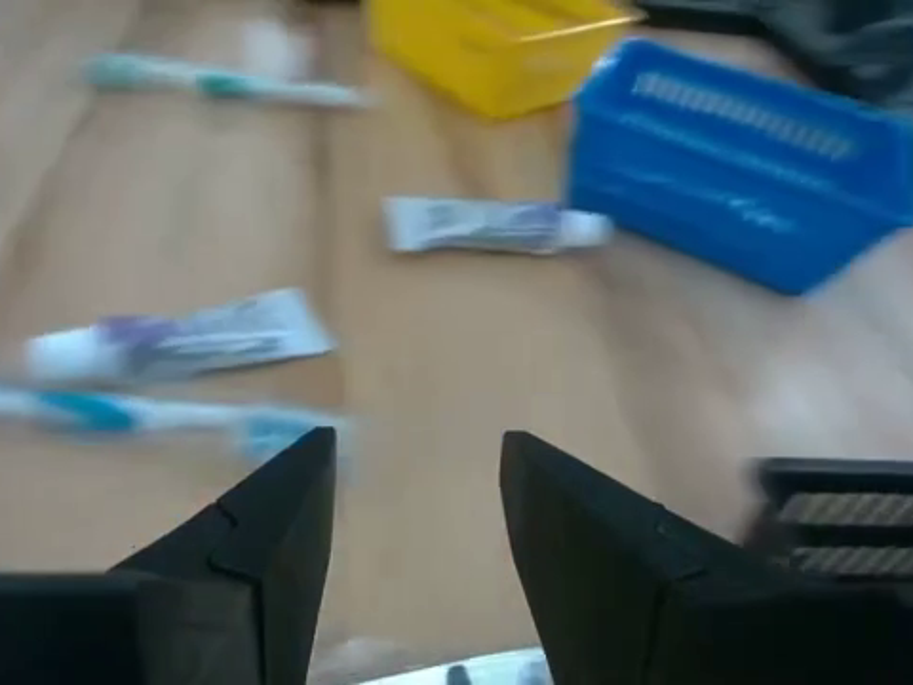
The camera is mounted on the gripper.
From the wrist camera, does the toothbrush at 118,69 show up left or right of the gripper?
left

What's the horizontal offset of the blue bin at 761,134 from the tool tip in this view? Give it in centimeters. Count left as positive.
-20.5

Guess how far the blue bin at 761,134 is from the lens. Give it in centimeters.
34.2

